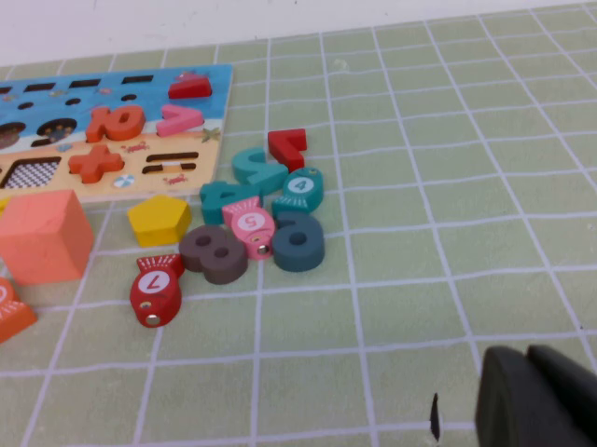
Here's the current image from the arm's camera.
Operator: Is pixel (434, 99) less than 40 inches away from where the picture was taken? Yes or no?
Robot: Yes.
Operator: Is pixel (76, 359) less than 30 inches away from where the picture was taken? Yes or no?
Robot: Yes.
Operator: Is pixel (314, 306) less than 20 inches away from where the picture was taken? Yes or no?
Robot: Yes.
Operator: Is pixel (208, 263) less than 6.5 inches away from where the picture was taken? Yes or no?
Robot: No.
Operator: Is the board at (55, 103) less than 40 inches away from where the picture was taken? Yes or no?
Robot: Yes.
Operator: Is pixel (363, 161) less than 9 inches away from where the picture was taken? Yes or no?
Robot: No.
